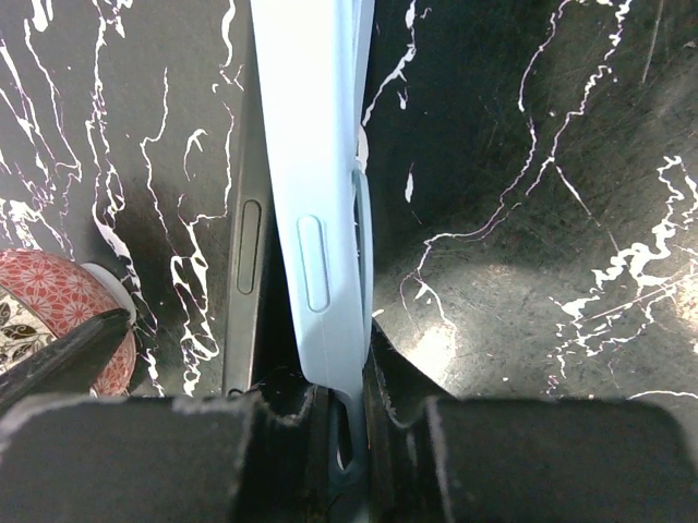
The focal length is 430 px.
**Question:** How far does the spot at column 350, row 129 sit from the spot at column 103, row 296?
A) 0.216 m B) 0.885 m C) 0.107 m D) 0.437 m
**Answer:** A)

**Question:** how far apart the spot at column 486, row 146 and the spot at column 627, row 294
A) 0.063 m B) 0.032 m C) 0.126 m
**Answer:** A)

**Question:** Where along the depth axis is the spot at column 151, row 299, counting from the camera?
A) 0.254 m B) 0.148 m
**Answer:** A)

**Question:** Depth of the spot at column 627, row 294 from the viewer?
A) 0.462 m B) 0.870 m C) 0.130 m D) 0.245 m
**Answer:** C)

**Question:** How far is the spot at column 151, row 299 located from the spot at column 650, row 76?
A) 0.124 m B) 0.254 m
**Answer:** B)

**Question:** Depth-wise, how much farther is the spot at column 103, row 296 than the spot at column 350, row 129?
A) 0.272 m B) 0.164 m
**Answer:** B)

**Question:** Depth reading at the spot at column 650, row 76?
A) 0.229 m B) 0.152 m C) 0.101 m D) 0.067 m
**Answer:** C)

